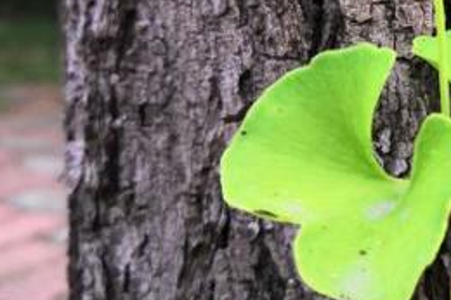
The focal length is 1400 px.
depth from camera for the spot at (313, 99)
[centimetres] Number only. 40.4
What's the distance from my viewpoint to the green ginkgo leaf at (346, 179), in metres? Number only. 0.400
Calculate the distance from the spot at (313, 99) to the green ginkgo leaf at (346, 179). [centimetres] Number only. 2.5
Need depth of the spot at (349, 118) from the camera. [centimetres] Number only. 40.5
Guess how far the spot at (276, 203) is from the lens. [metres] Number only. 0.392
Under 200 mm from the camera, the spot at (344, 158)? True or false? false
